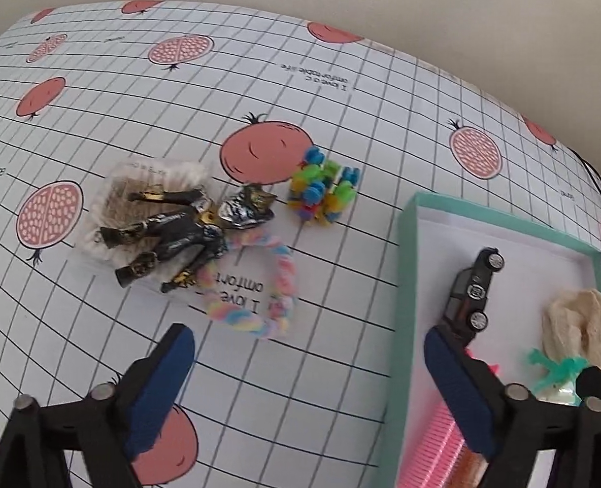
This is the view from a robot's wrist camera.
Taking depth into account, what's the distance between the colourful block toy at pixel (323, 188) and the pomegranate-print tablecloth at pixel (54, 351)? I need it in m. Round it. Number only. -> 0.21
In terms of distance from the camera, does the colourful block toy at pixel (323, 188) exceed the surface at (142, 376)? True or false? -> True
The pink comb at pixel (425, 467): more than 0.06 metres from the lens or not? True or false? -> True
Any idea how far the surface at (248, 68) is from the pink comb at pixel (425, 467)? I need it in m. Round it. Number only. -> 0.35
